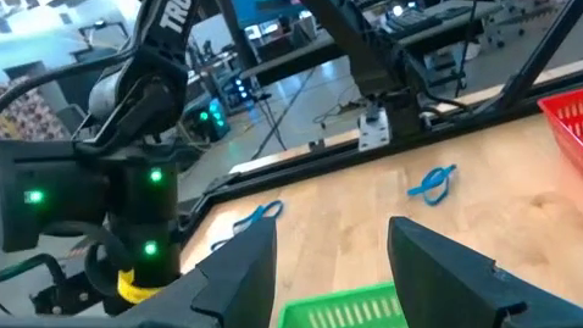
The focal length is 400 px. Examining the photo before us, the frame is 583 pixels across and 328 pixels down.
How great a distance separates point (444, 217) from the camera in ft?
1.362

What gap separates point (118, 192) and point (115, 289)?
0.075m

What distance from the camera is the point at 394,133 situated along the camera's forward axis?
62.1 cm

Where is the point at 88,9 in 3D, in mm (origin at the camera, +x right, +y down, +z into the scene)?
(-2210, -1687, 4354)

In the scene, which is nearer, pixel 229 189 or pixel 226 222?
pixel 226 222

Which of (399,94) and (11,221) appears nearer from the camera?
(11,221)

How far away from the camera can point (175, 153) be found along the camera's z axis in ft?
1.075

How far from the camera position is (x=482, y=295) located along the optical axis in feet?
0.208

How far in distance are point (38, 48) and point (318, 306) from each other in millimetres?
4908

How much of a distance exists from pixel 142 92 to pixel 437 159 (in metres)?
0.399

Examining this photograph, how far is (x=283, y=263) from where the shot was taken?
456 millimetres

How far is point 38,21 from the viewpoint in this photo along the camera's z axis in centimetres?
416.6

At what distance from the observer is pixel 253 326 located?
7.5 centimetres

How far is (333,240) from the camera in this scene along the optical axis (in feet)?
1.506

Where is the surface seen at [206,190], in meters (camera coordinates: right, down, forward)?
(-0.155, 0.049, 0.728)

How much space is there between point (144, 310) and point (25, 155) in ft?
0.866

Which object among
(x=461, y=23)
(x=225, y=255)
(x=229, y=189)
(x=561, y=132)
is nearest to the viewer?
(x=225, y=255)
